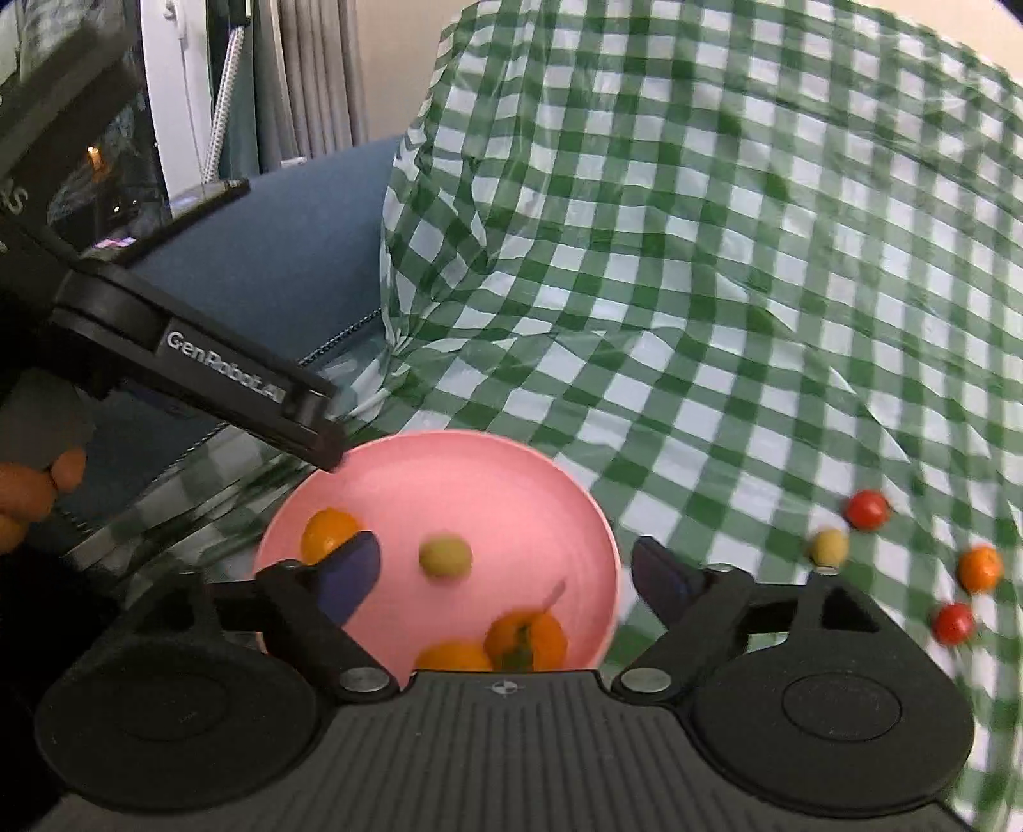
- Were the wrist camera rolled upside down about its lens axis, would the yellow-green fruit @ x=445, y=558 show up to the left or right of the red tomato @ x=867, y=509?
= right
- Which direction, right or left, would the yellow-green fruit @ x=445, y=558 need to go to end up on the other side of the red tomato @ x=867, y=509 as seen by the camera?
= right
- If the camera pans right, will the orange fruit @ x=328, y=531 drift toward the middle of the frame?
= no
